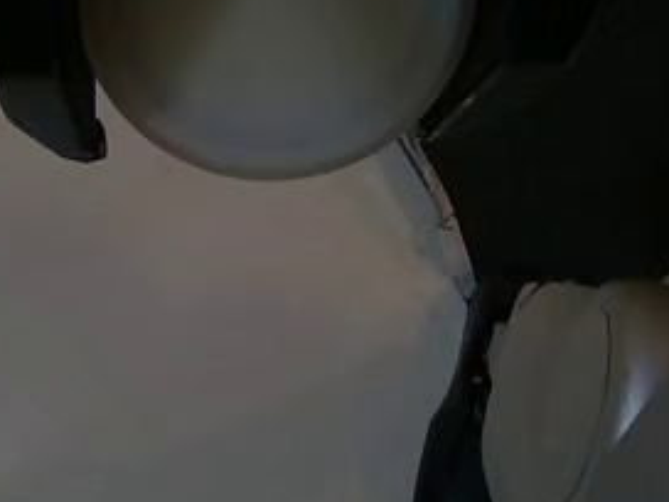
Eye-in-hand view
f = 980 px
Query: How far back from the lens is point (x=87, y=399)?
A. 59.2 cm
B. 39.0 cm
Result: A
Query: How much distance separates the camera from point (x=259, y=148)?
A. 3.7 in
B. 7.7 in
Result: A
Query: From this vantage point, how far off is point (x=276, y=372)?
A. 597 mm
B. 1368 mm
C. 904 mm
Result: A
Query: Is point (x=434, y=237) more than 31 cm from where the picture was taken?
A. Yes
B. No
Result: A
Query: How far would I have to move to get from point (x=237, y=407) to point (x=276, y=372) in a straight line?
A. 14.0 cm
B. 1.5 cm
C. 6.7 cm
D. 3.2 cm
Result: D
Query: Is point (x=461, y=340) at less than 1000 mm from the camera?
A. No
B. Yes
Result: B
